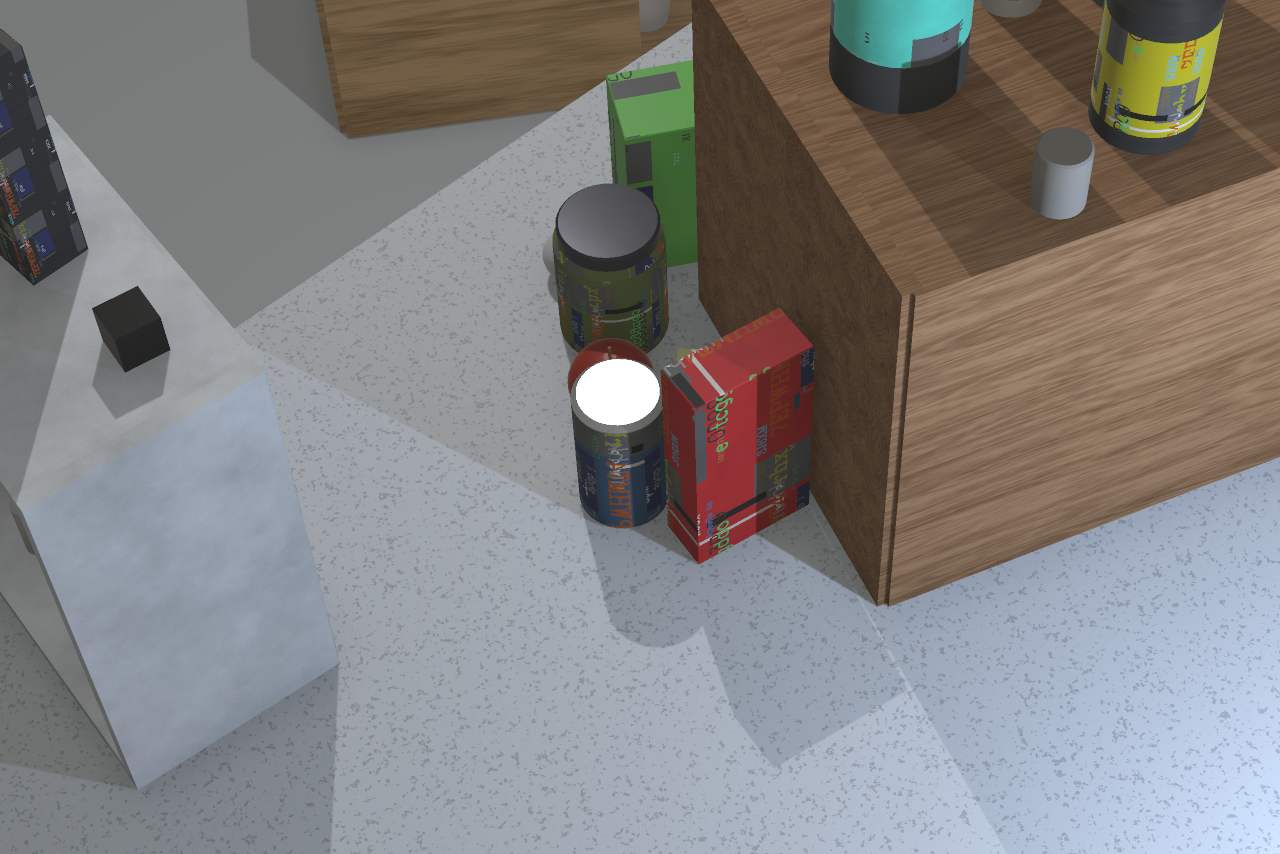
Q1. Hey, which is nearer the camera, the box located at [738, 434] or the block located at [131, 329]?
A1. The block

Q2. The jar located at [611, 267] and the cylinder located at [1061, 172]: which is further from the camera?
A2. The jar

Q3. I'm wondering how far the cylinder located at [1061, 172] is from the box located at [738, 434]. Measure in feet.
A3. About 1.0 feet

